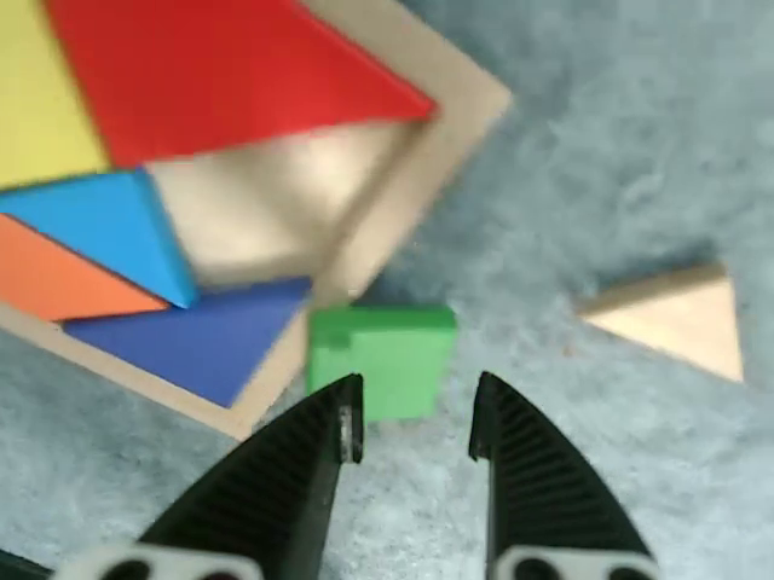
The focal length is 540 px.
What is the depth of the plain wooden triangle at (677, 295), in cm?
13.1
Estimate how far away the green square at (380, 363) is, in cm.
13.1
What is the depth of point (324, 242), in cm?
13.1
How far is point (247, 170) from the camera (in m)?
0.122
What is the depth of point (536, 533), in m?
0.081
